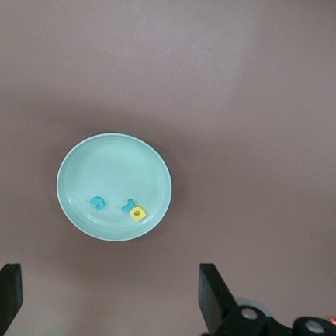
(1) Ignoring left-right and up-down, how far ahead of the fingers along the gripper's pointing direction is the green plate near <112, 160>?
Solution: roughly 36.6 cm
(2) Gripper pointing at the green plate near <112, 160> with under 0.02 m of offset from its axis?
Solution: no
